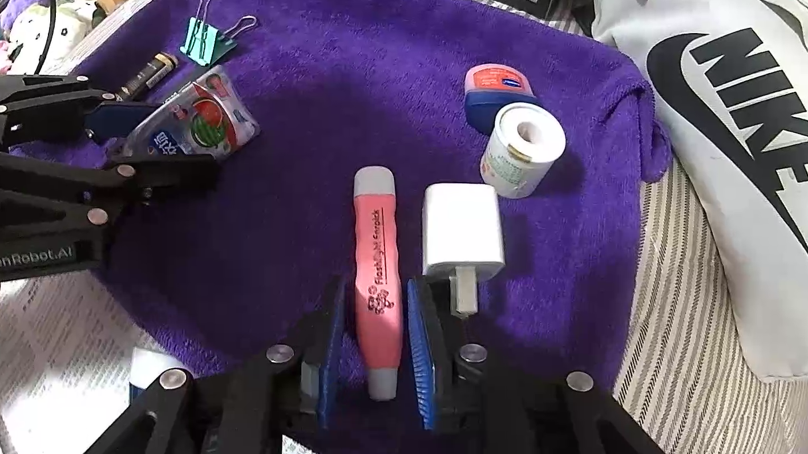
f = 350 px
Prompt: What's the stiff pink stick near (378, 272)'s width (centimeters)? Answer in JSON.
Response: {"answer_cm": 1.6}

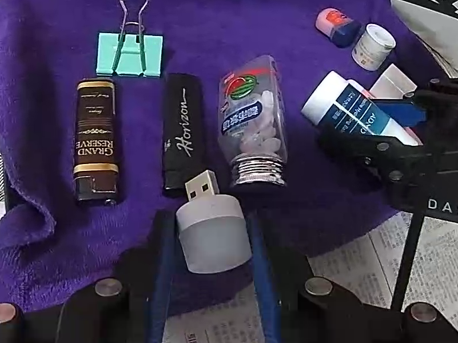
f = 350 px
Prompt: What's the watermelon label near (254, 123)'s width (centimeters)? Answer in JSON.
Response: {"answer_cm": 3.6}

